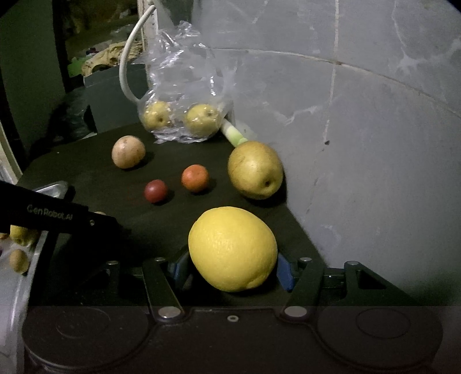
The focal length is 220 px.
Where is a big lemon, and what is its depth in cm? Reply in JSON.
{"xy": [232, 249], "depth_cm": 11.2}
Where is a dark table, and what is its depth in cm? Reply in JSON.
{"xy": [115, 178], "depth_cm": 27.0}
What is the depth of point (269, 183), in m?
0.196
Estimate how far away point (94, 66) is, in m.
0.924
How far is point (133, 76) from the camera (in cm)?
85.6
